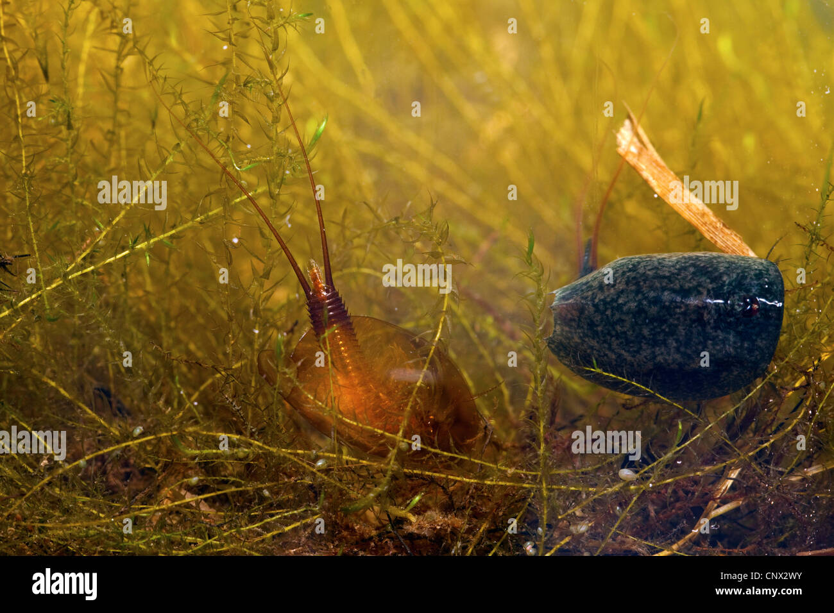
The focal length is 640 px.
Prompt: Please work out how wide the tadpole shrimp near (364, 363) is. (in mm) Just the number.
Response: 15

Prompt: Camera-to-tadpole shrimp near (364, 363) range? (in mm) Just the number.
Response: 70

